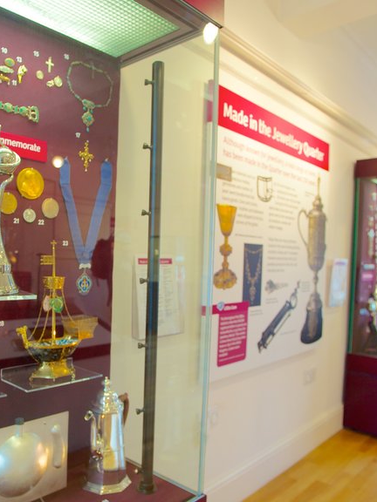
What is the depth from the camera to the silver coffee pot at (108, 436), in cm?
133.0
